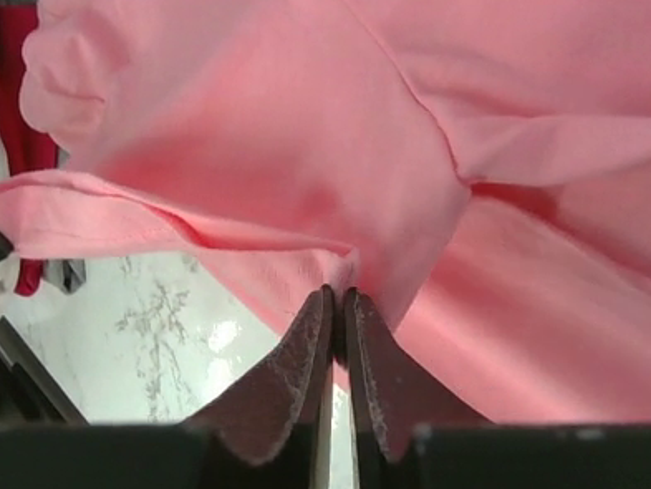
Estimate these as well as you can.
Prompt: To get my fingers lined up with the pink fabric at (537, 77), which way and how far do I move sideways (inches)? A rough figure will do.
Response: 2 inches to the right

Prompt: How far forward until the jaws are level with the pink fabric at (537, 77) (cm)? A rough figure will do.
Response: 5 centimeters

